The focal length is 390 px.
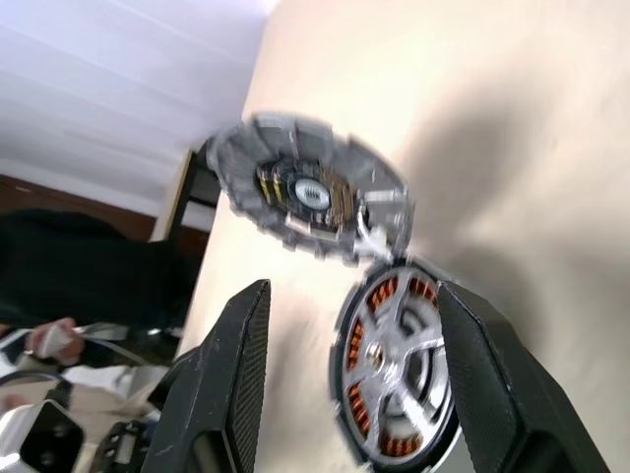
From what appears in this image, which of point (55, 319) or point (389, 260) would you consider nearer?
point (389, 260)

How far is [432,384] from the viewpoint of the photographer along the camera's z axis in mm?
130

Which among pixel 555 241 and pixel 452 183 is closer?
pixel 555 241

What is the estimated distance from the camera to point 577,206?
126mm

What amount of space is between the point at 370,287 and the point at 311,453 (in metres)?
0.11

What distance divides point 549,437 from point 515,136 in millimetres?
129

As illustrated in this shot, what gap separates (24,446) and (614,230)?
0.28 metres

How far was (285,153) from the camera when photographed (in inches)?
5.70

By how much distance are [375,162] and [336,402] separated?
0.11 meters

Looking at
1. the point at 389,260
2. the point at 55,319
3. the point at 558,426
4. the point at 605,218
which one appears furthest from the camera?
the point at 55,319

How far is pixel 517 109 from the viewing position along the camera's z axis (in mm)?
160

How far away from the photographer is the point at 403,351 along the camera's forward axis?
0.15 metres

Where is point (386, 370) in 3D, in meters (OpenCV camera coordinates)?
(0.030, 0.053, 0.152)

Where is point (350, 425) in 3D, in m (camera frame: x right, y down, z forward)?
(0.017, 0.080, 0.162)

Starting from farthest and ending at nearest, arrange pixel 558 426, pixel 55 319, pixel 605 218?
pixel 55 319
pixel 605 218
pixel 558 426

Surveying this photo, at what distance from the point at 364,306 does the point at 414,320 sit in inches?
1.27

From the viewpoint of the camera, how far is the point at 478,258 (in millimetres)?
156

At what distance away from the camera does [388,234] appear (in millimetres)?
156

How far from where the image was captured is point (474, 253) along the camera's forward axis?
0.518 feet

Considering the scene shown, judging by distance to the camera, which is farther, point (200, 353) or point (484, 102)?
point (484, 102)

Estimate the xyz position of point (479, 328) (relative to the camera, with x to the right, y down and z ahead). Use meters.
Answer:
(0.035, 0.019, 0.079)

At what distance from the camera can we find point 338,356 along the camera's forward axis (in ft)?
0.60
